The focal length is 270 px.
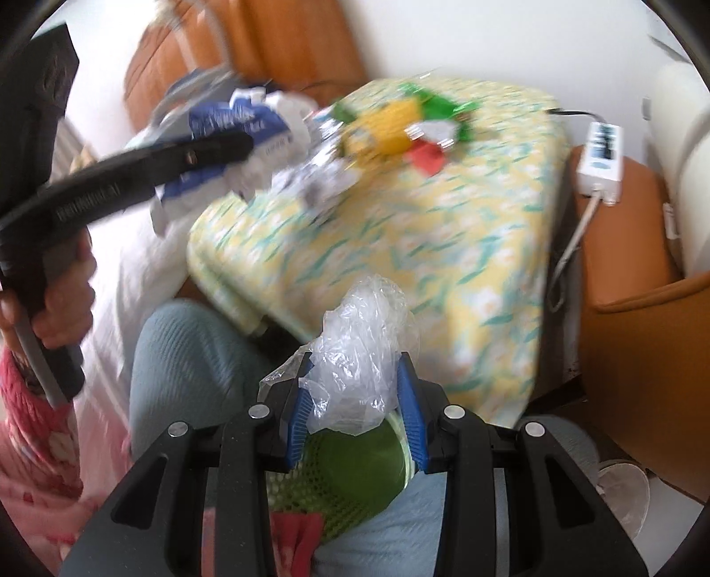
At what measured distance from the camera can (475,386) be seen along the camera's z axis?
0.147 m

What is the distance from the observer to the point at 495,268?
17.3 cm

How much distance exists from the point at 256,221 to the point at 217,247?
2.51 inches

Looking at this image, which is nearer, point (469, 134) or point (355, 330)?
point (355, 330)

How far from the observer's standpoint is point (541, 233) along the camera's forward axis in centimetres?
18.8

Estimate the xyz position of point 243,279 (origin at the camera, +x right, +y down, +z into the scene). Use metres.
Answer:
(-0.119, -0.015, 0.279)

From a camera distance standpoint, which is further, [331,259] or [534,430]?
[331,259]

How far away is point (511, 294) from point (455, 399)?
80 millimetres

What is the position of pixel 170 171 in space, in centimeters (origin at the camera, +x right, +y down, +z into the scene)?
(-7.7, -5.1, 8.8)

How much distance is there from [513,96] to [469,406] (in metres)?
0.460

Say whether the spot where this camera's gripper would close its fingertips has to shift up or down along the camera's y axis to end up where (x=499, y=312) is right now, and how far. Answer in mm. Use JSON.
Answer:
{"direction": "up", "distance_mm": 24}

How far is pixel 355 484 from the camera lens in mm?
502

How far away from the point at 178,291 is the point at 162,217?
0.999 ft

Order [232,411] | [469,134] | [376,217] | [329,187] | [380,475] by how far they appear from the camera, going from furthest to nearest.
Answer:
[380,475]
[232,411]
[469,134]
[376,217]
[329,187]

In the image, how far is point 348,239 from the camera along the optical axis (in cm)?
22.8

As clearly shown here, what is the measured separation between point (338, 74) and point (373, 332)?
57.7 centimetres

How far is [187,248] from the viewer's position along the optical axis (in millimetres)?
357

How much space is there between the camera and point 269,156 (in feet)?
0.434

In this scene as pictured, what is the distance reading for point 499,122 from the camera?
269mm

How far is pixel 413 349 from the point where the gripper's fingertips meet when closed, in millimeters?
37

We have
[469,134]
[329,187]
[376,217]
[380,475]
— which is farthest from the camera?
[380,475]

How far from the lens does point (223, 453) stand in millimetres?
55

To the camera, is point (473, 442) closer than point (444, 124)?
Yes

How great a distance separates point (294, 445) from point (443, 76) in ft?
2.091

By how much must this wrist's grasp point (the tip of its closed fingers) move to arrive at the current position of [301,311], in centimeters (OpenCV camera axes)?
(-4.4, -2.1, 9.3)

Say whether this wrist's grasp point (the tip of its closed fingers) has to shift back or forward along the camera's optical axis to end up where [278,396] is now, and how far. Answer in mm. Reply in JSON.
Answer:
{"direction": "back", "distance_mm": 45}

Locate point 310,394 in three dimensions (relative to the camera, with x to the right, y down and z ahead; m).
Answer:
(-0.017, 0.040, 0.101)
